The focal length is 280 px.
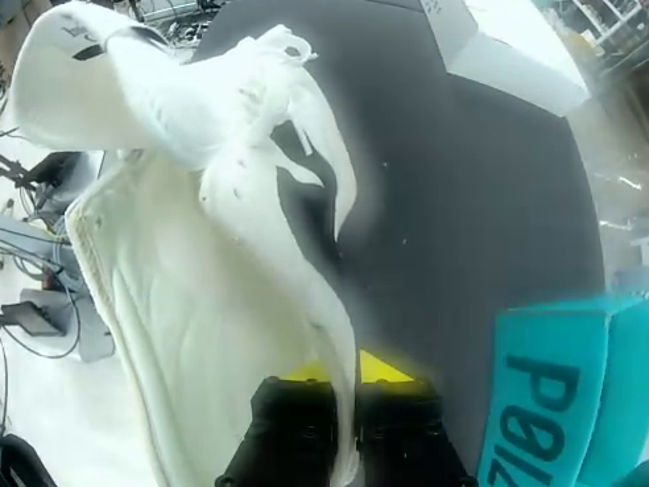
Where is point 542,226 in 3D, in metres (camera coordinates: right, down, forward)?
(0.309, -0.027, 0.308)

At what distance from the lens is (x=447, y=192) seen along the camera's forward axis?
300 millimetres

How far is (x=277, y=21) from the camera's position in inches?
13.21

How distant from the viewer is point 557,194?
323 mm

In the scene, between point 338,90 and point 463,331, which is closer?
point 463,331

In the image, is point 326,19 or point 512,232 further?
point 326,19

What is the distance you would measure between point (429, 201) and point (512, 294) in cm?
16.1

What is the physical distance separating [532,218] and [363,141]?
0.843ft

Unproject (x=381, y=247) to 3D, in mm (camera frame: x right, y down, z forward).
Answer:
(58, 4, 281)

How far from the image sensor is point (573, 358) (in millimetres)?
153

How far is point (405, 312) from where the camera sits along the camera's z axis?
0.887 ft

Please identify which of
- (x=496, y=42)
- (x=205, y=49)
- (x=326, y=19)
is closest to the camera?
(x=496, y=42)

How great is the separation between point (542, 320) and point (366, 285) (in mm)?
186

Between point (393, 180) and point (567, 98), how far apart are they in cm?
40.8

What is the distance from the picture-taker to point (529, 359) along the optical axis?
0.208 m

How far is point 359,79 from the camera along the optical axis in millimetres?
320

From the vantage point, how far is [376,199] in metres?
0.290

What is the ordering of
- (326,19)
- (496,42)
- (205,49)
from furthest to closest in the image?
(326,19), (205,49), (496,42)

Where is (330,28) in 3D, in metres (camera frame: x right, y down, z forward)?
(0.000, -0.334, 0.339)

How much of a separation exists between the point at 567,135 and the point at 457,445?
0.573m

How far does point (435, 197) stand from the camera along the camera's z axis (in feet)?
0.974

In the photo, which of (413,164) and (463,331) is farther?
(413,164)

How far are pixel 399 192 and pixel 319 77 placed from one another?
184mm
